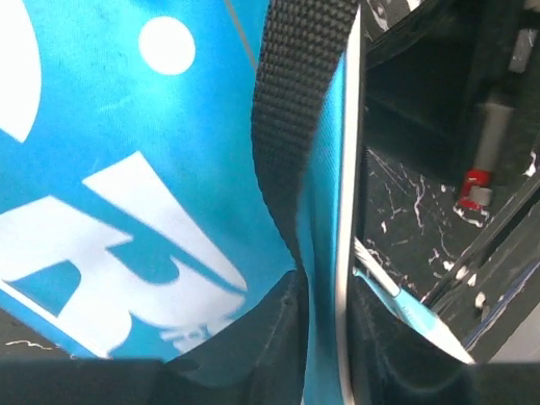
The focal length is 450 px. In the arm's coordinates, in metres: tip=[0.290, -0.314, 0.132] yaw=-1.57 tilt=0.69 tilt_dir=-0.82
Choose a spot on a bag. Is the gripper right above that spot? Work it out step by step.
Bag: pixel (94, 197)
Going straight down, the gripper lands at: (225, 192)
Error right in the image ~ -0.058 m
Error up in the image ~ 0.006 m
Image right, in the arm's axes = (cos(yaw), sin(yaw)) = (cos(-1.57), sin(-1.57)) = (0.001, -1.000)
Image up, in the arm's axes = (-sin(yaw), cos(yaw)) = (1.000, 0.001)
Move = error right * image right + error up * image up = -0.058 * (0.001, -1.000) + 0.006 * (1.000, 0.001) = (0.006, 0.058) m
New position = tip + move = (0.290, -0.314) + (0.006, 0.058) = (0.296, -0.256) m
Length of the move = sqrt(0.006**2 + 0.058**2) = 0.058 m
Lined up (within 0.02 m)? 0.058 >= 0.02, so no
